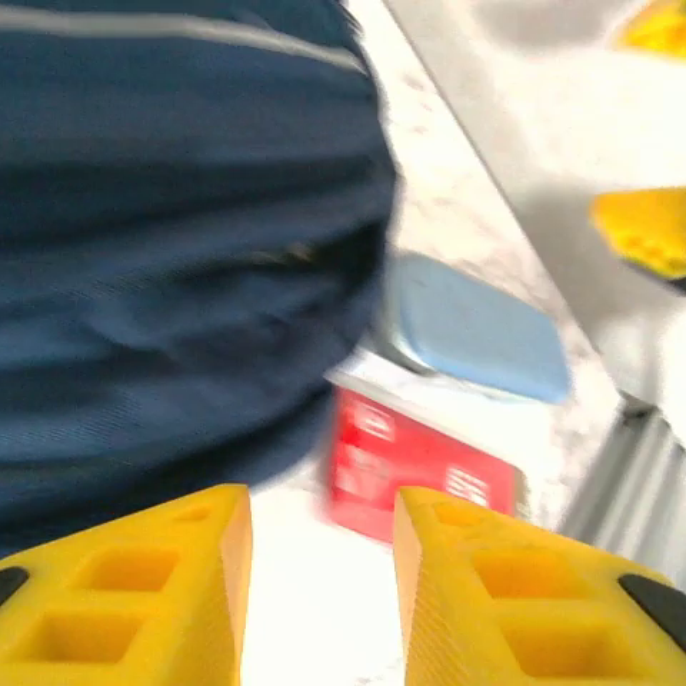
Distance, please: fingertips to the bag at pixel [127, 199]. Give it in cm.
=> ~10.0 cm
